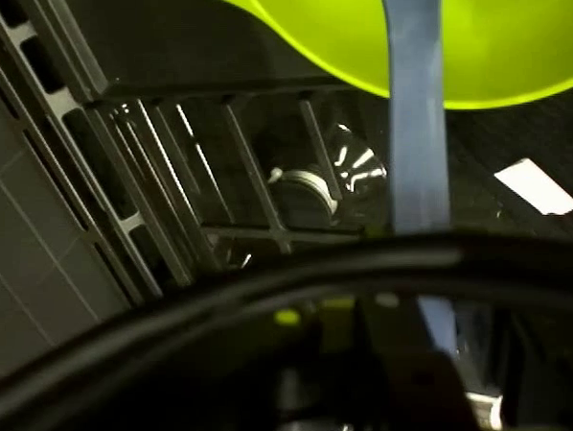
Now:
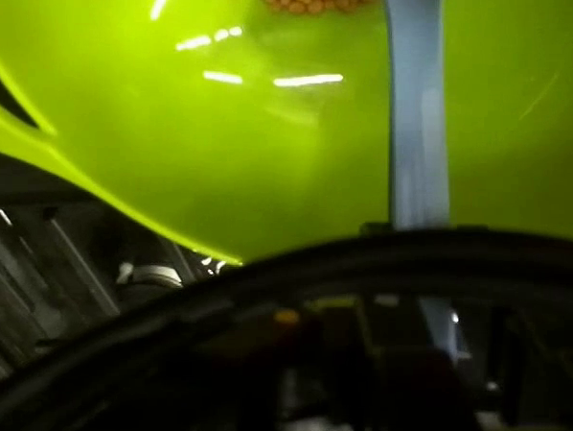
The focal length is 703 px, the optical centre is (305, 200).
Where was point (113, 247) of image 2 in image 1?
[268, 154]
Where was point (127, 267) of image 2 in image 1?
[277, 171]
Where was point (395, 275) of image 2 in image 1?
on the gripper
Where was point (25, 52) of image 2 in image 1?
out of view
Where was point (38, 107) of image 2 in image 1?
out of view
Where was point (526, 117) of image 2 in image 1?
out of view
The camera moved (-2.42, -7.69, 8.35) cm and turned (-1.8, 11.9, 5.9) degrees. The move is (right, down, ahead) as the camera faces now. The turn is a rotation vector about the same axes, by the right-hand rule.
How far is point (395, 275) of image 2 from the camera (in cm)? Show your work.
Same point in image 1: it moves with the camera, so can't triangulate
Depth by eye ~ 11.9 cm
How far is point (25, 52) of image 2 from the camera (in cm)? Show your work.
Same point in image 1: out of view, so can't triangulate
Depth by eye ~ 19.5 cm
